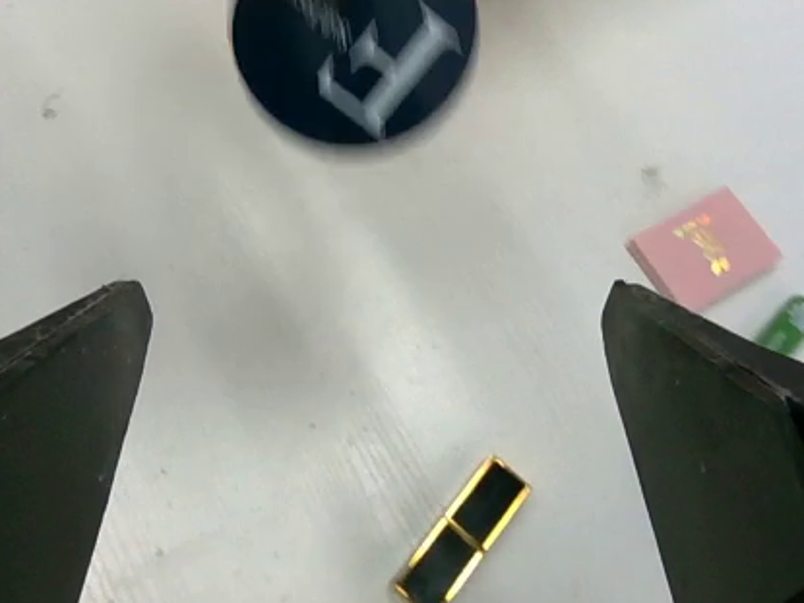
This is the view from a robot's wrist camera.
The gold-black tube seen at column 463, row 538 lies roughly 9 inches from the fingertips.
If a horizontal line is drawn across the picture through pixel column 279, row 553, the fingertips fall above it.
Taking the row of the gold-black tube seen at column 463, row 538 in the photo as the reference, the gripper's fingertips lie above it.
